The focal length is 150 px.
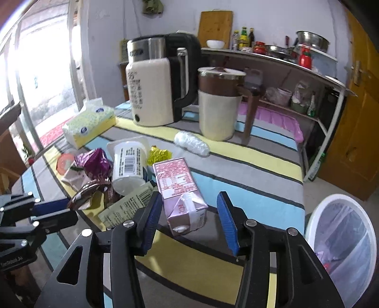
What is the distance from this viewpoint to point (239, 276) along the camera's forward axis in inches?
4.16

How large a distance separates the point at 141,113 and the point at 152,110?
0.096 feet

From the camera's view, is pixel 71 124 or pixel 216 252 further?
pixel 71 124

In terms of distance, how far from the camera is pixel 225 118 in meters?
0.254

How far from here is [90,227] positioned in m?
0.145

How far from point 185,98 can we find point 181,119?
7.8 centimetres

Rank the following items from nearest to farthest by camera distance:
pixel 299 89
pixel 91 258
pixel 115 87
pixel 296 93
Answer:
pixel 91 258
pixel 299 89
pixel 296 93
pixel 115 87

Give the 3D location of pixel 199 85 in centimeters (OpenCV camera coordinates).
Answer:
(2.0, -13.9, 24.7)

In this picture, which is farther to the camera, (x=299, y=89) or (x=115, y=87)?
(x=115, y=87)

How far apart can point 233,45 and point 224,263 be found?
53.07 inches

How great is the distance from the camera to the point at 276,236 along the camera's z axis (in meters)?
0.064

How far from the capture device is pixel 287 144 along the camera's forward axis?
28.1 centimetres

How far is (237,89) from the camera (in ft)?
0.705

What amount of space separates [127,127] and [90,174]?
21.8 cm

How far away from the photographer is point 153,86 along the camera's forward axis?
28.1 centimetres

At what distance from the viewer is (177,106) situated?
326 mm

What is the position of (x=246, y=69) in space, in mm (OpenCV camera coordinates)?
(443, -681, 895)

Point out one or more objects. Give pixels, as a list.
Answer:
- white bin [341,241]
- crumpled clear bag [192,142]
